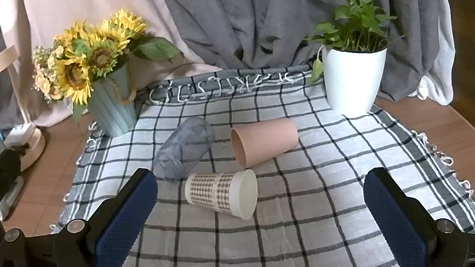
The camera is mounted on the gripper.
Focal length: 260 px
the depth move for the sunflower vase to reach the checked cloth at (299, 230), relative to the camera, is closer
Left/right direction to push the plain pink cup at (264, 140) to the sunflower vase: left.
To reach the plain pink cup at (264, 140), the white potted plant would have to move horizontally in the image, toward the left.
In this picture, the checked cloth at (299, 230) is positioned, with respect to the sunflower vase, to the right.
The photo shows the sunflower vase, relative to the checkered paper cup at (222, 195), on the left.
